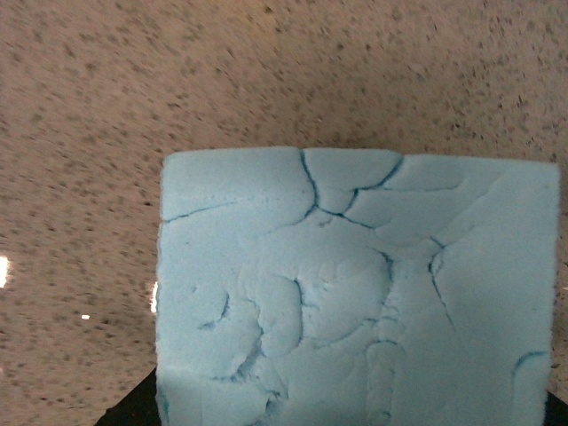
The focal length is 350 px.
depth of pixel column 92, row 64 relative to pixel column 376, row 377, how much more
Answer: 0.07 m
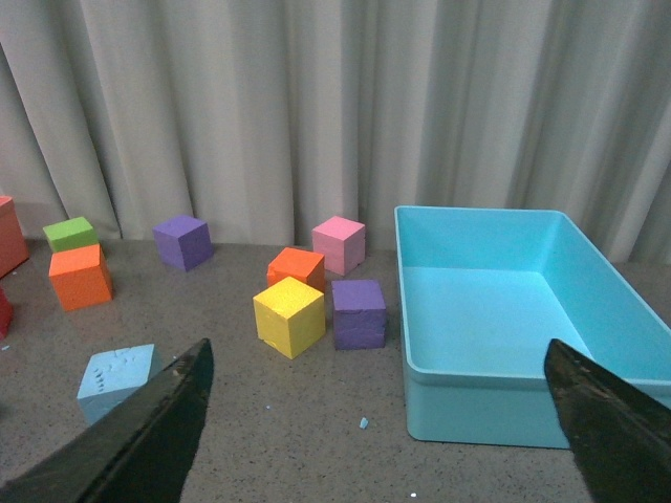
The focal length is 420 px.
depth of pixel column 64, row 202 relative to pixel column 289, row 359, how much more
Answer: 0.22 m
